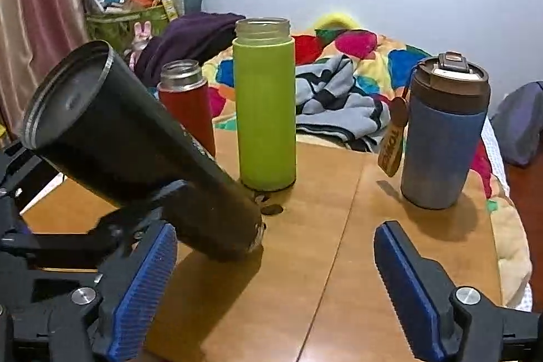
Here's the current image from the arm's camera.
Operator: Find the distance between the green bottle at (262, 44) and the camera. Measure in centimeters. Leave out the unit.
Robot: 30.7
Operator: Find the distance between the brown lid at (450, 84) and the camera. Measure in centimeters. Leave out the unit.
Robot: 26.8
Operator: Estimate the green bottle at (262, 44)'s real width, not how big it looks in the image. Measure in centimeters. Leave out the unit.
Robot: 5.9
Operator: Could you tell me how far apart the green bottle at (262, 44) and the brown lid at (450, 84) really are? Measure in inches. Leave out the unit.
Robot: 6.8
